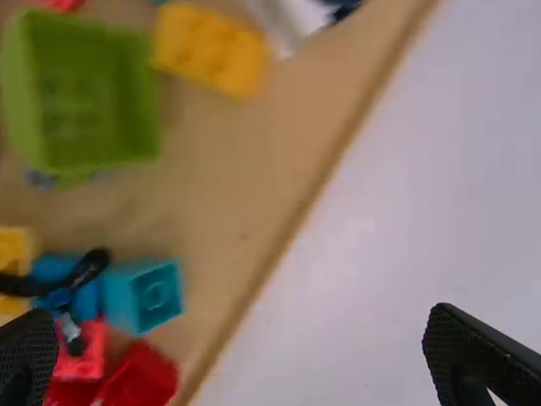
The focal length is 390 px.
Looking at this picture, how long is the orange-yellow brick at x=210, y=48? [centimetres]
6.2 cm
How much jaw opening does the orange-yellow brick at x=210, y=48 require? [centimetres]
3.6 cm
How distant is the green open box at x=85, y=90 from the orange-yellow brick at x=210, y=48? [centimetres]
6.3 cm
